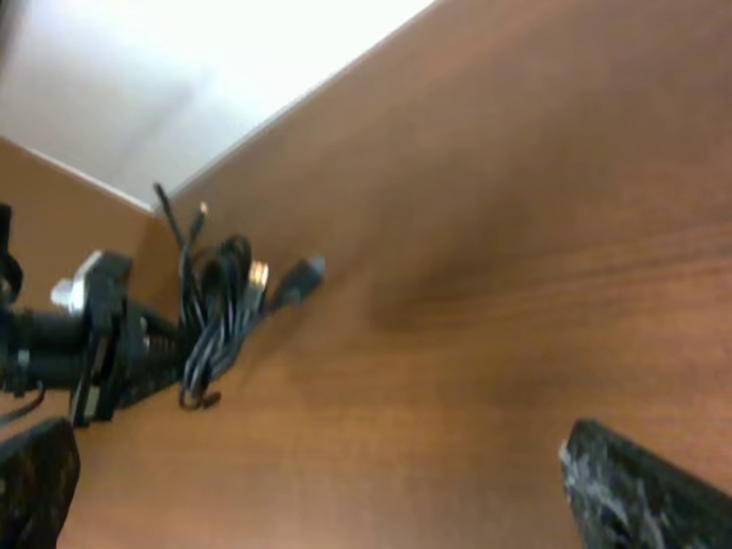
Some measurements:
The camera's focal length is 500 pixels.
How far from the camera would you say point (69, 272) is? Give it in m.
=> 0.940 meters
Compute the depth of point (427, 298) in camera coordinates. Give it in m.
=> 0.396 meters
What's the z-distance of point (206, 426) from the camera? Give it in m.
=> 0.549 meters
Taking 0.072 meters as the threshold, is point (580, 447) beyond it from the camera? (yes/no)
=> yes
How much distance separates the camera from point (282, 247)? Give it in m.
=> 0.591 meters
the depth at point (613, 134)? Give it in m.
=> 0.342 meters
